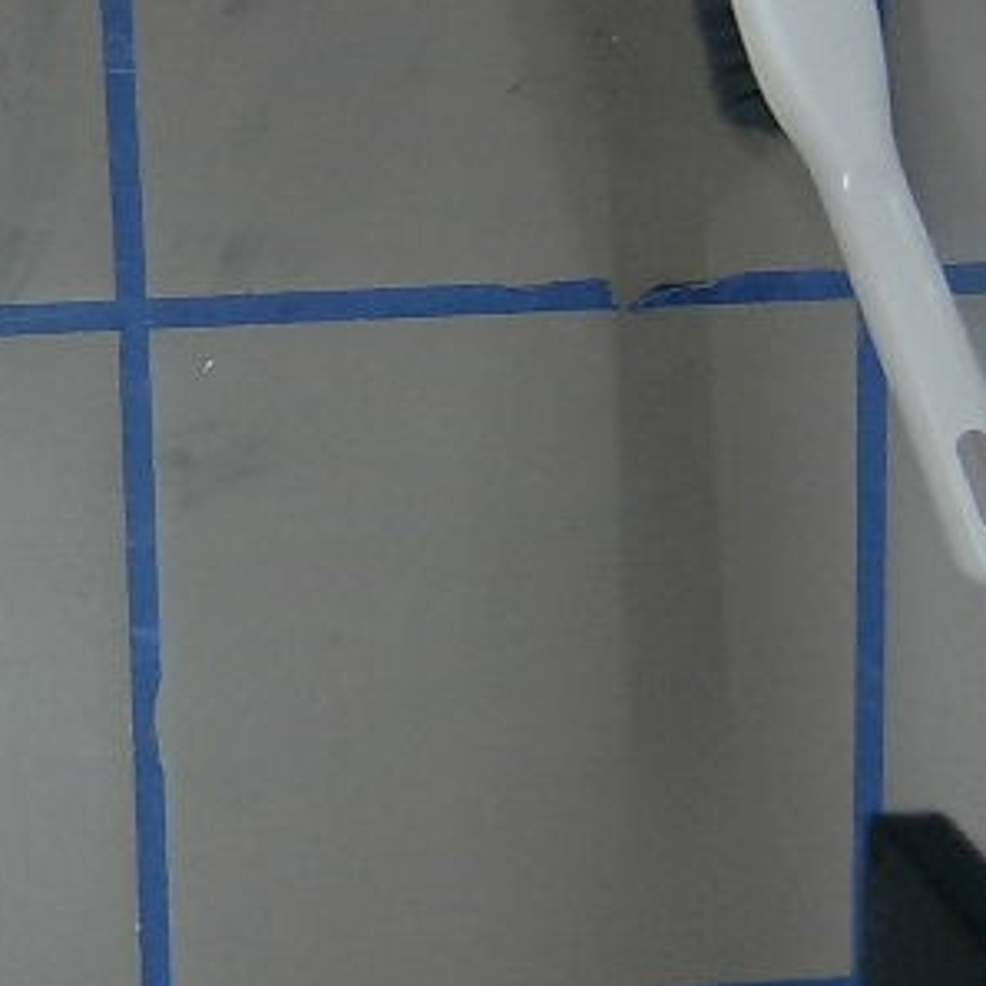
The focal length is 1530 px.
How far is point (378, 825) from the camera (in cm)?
50.5
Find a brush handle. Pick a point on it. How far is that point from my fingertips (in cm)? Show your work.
Where the fingertips would meet: pixel (391, 865), depth ≈ 16.0 cm
Brush handle: pixel (934, 368), depth ≈ 41.9 cm
Forward = object depth − fingertip depth = 41.9 − 16.0 = 25.9 cm
Right of the fingertips ≈ 16.6 cm
Down from the fingertips ≈ -3.9 cm
Straight-line distance = √(forward² + right² + down²) = √(25.9² + 16.6² + (-3.9)²) = 31.0 cm
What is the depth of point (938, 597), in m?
0.505
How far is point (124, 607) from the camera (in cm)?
49.6
